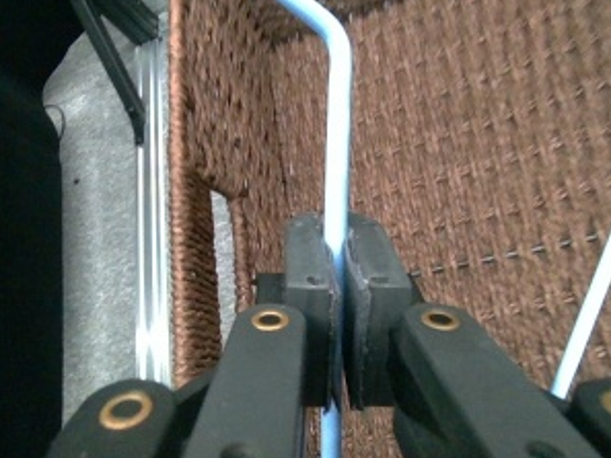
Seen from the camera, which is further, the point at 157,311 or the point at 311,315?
the point at 157,311

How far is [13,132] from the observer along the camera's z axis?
1030mm

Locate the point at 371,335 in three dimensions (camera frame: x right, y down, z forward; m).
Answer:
(0.011, 0.019, 0.079)

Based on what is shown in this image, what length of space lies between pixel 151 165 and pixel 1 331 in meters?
0.51

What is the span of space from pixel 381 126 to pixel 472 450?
0.791ft

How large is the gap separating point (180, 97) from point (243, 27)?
0.374ft

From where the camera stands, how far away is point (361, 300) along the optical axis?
79mm

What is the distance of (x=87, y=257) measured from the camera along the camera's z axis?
111.6 centimetres

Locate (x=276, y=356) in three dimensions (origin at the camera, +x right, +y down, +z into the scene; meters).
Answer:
(-0.004, 0.018, 0.064)

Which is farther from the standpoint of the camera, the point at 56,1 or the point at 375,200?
the point at 56,1

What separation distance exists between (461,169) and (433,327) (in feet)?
0.65

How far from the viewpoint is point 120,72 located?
117.4cm

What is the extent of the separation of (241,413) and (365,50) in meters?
0.28

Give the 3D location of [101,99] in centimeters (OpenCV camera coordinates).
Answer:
(-58.1, -37.0, 123.9)

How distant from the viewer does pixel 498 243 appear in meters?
0.24

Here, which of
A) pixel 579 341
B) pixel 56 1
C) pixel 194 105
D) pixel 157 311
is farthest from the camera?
pixel 56 1

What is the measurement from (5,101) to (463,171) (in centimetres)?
115.0

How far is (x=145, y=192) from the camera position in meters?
1.12

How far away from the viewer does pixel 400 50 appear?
0.928 feet

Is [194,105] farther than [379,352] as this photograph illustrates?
Yes

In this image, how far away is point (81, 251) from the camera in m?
1.13

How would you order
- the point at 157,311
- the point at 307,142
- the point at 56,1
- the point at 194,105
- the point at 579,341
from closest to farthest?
1. the point at 194,105
2. the point at 579,341
3. the point at 307,142
4. the point at 157,311
5. the point at 56,1

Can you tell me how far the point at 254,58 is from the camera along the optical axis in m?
0.28
